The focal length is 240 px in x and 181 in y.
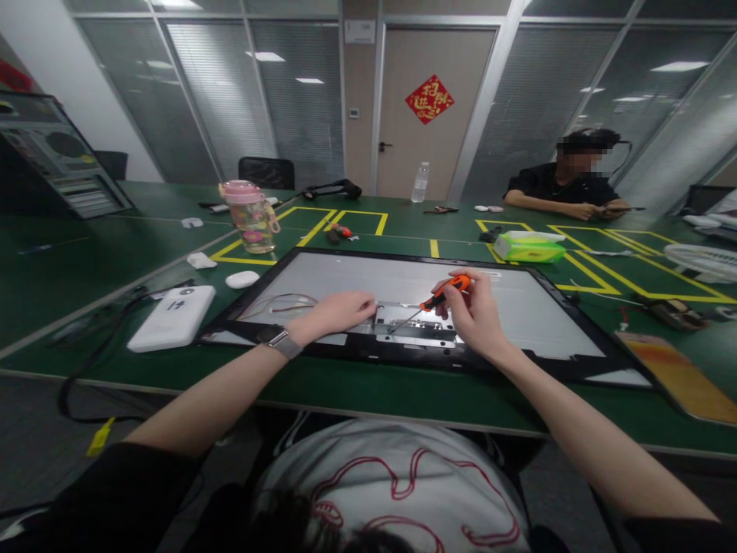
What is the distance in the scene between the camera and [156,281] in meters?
0.490

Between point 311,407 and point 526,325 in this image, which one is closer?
point 311,407

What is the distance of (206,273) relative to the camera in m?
0.532

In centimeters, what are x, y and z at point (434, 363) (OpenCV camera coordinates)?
(9.0, 15.5, 32.3)

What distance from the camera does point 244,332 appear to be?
0.366m

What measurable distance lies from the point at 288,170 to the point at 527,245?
1.730 meters

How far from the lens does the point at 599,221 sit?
103.8cm

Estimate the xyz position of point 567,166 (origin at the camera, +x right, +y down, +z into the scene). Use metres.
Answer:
(1.095, -0.801, 1.212)

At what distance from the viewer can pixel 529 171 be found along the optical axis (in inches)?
51.46

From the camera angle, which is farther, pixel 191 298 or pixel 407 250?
pixel 407 250

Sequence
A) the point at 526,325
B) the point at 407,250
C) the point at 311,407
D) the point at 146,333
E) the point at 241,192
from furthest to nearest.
the point at 407,250, the point at 241,192, the point at 526,325, the point at 146,333, the point at 311,407

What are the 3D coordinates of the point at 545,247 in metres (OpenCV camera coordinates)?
(0.458, -0.101, 0.589)

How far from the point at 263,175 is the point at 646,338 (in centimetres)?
215.3

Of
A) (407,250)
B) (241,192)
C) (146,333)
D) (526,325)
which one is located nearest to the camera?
(146,333)

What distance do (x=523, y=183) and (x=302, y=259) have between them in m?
1.558

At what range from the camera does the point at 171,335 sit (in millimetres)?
346

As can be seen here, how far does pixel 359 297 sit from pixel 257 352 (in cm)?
16.5

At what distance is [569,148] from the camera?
112.3cm

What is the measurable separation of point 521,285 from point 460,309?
1.042 feet

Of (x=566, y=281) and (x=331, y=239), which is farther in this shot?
(x=331, y=239)

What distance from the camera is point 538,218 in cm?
102.5

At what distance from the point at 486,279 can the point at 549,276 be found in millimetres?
391

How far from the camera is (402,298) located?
43.0 centimetres
